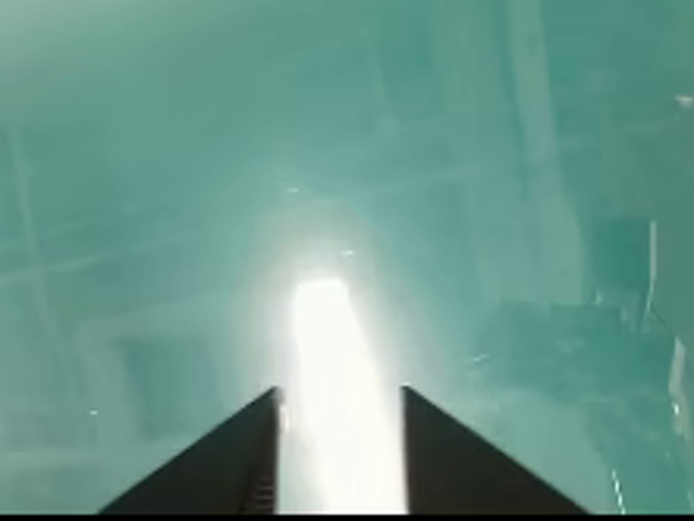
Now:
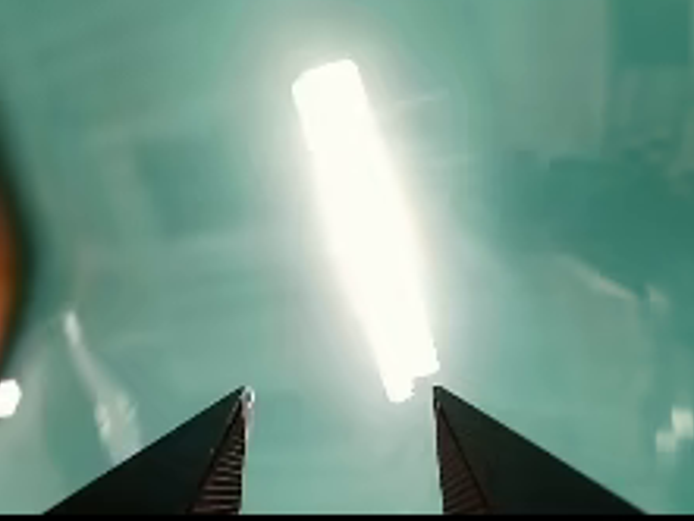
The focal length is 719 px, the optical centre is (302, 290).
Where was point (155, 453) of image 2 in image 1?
on the gripper
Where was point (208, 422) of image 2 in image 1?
on the gripper
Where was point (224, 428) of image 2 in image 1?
on the gripper
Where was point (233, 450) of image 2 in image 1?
on the gripper
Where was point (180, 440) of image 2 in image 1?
on the gripper
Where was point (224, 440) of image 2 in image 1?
on the gripper
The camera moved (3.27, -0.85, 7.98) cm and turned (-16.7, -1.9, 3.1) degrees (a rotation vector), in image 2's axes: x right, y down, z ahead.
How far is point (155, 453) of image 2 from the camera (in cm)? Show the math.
Match in image 1: it moves with the camera, so can't triangulate
Estimated depth: about 12.8 cm
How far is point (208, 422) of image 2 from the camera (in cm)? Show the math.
Match in image 1: it moves with the camera, so can't triangulate
Estimated depth: about 14.5 cm
